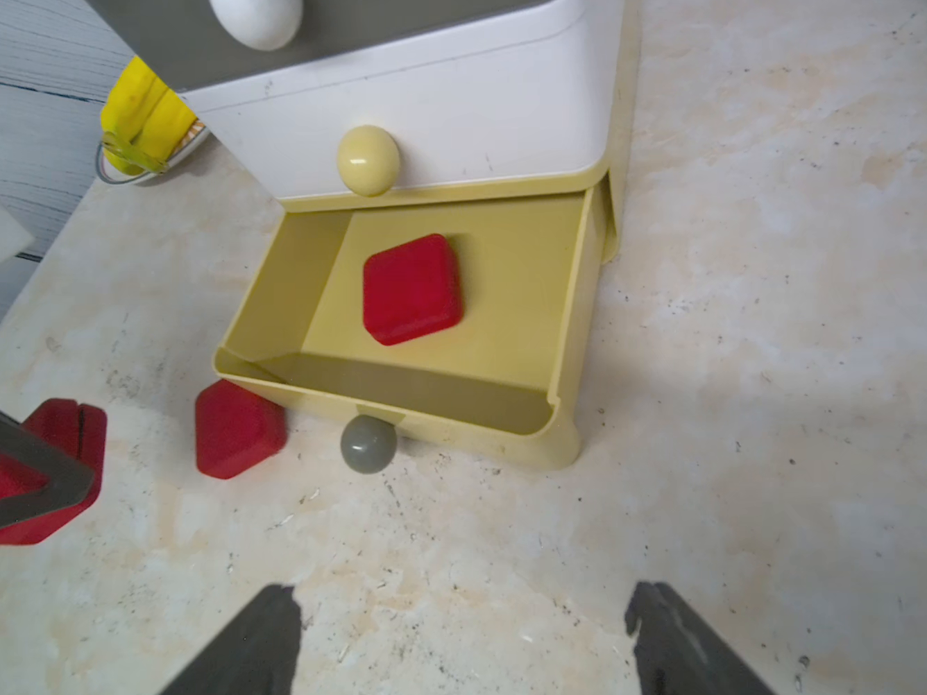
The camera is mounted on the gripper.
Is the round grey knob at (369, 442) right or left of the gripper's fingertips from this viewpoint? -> Left.
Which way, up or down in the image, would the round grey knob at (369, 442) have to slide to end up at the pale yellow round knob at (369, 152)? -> Up.
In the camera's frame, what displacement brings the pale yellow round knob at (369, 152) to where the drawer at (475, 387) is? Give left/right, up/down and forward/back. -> Right by 1.9 inches, down by 4.1 inches, forward by 2.0 inches.
